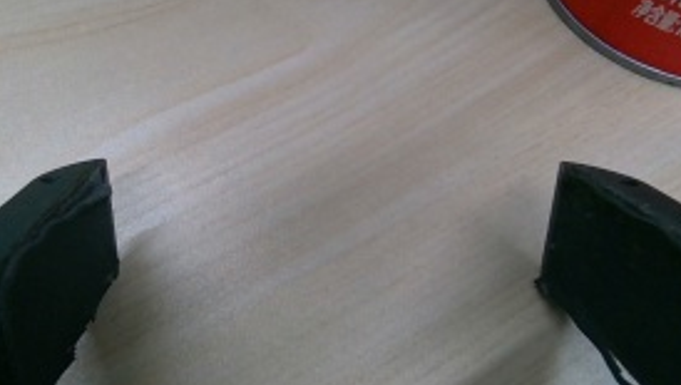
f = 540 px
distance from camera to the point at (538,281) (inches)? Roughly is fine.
4 inches
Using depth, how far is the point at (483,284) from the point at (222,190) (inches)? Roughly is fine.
2 inches
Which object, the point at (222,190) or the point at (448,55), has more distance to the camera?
the point at (448,55)
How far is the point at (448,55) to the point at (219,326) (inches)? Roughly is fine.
3 inches
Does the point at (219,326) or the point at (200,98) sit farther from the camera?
the point at (200,98)
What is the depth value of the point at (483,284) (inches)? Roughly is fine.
4 inches
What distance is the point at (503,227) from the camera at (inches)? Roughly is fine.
4 inches
